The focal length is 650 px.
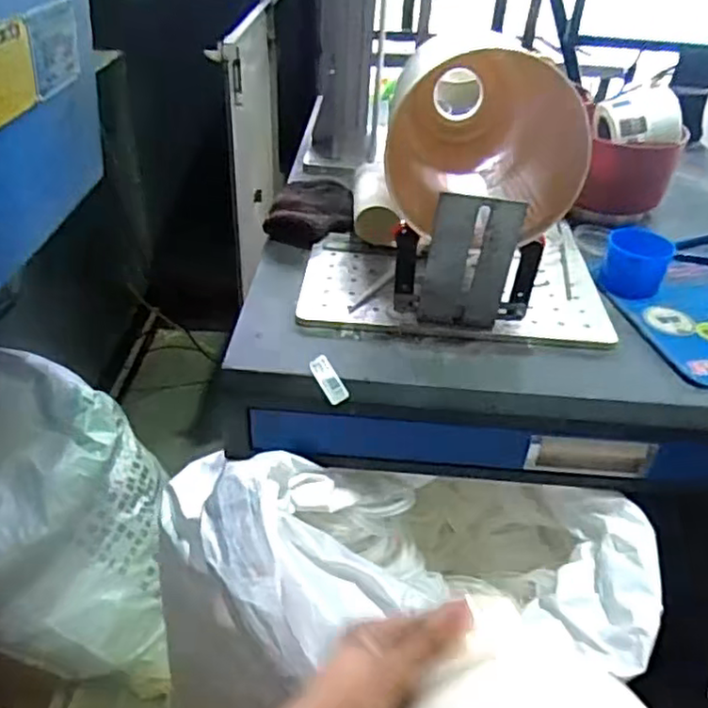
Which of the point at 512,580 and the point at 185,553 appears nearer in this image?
the point at 185,553

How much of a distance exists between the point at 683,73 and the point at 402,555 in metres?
0.807

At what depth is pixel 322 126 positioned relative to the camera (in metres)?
0.888

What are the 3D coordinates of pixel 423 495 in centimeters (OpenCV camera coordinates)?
(7.2, 14.7, 67.5)

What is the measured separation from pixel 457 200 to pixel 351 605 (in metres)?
0.324

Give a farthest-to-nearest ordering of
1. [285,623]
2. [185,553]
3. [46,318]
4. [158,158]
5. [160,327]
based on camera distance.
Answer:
[160,327], [158,158], [46,318], [185,553], [285,623]

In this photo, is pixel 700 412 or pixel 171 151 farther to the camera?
pixel 171 151

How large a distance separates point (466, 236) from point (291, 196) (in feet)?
0.969

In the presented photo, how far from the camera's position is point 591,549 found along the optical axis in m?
0.572

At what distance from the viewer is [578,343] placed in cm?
58.9

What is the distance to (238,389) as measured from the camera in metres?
0.551

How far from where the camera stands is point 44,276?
1.162m

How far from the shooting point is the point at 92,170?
759 millimetres

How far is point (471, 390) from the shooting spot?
55.4 cm

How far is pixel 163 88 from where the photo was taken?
1456 mm

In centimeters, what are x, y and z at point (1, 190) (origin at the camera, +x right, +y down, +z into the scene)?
(-30.4, -14.1, 56.1)

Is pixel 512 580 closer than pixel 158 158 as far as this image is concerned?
Yes

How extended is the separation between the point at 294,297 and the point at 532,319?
225 mm

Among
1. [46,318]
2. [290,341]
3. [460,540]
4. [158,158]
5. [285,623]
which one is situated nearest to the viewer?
[285,623]

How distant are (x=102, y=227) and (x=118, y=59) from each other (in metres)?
0.375

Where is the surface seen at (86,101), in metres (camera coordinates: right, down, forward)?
(-0.295, -0.278, 0.716)

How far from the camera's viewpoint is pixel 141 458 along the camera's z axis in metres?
1.027

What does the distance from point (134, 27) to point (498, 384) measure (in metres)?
1.214
